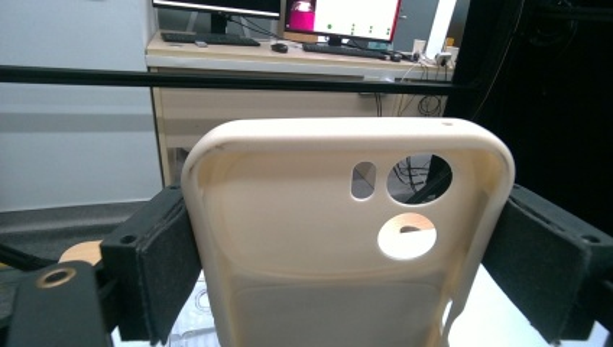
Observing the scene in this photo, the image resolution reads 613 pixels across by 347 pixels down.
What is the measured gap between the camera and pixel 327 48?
1.663 metres

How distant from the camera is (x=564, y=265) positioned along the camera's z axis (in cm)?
6.4

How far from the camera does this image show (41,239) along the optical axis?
127.8 cm

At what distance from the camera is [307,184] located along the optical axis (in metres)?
0.077

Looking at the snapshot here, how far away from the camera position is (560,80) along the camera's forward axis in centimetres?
127.1

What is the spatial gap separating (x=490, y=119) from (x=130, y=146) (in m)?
1.598

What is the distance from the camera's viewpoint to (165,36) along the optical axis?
137.8cm

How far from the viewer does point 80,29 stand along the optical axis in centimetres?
107.9

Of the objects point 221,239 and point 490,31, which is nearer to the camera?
point 221,239

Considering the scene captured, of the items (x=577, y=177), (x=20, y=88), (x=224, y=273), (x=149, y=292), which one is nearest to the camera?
(x=149, y=292)

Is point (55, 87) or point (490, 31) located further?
point (490, 31)

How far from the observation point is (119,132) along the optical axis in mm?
1276

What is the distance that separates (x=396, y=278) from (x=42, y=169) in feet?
5.221

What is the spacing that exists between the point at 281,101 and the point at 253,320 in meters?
1.433

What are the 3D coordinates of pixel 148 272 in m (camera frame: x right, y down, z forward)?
(-0.032, 0.020, 0.062)

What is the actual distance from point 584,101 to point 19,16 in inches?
80.16

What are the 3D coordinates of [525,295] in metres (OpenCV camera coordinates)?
(0.053, 0.030, 0.074)

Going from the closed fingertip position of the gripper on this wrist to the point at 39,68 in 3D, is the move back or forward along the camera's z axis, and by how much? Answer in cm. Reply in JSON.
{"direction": "forward", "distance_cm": 75.0}

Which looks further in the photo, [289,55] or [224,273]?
[289,55]

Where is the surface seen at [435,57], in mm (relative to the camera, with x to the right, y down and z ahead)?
(712, -634, 1710)

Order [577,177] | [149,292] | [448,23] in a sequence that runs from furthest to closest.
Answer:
[448,23]
[577,177]
[149,292]

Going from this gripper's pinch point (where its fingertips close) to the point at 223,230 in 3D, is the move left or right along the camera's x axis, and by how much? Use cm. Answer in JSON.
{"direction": "left", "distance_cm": 3.2}

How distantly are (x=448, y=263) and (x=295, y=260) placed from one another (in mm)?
43

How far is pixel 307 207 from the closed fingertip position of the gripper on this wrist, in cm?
3.5

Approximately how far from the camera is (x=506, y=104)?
4.575ft

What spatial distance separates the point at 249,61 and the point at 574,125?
1337 mm

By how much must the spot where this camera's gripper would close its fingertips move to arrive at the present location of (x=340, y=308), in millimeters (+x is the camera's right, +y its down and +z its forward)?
(-1, 34, -20)
